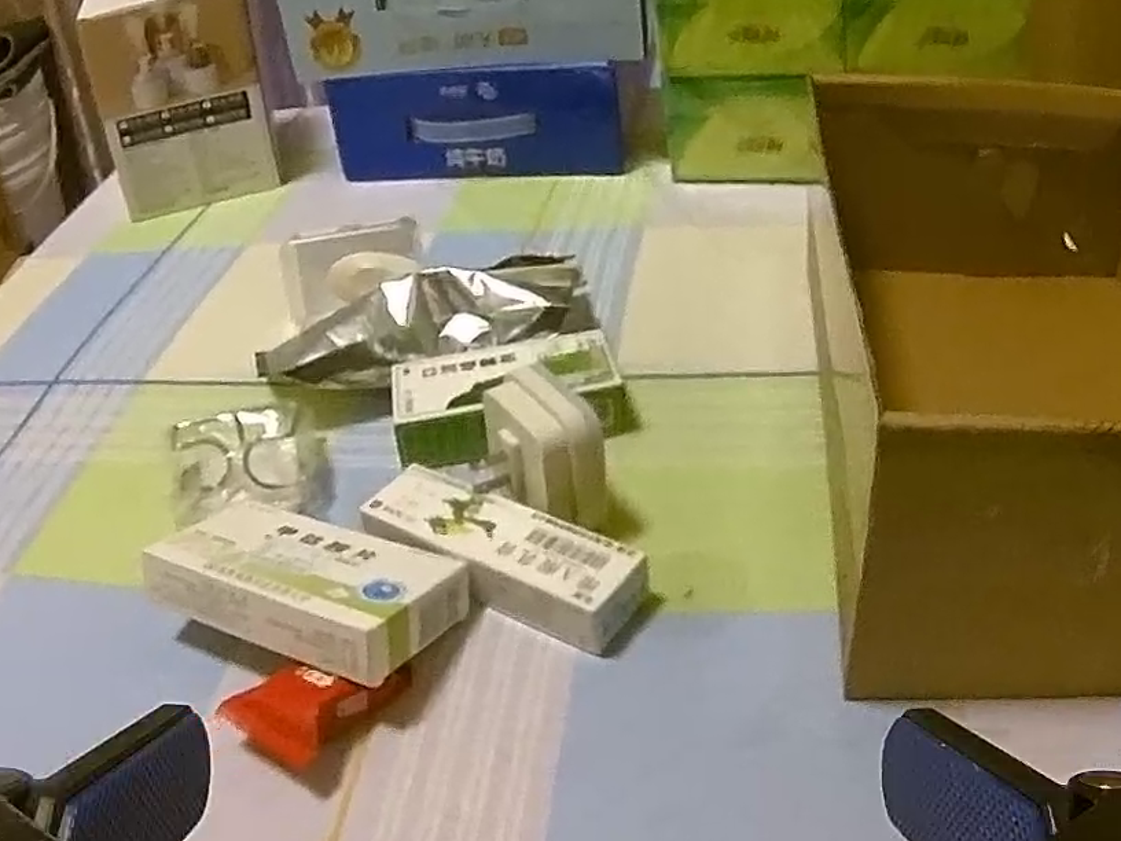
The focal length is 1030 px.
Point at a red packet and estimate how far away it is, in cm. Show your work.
Position in the image: (315, 712)
Endpoints: (287, 666), (344, 733)
Apparent size = sqrt((344 - 287)^2 + (733 - 666)^2) = 88 px
Actual size: about 3.4 cm
Distance from the camera = focal length * actual size / apparent size = 1030 * 3.4 / 88 = 39.8 cm
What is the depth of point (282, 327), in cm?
63.9
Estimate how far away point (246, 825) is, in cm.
35.8
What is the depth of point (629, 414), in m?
0.530
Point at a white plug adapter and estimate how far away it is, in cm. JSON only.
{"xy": [546, 447], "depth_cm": 42.9}
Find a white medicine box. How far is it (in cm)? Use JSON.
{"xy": [304, 588], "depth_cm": 39.3}
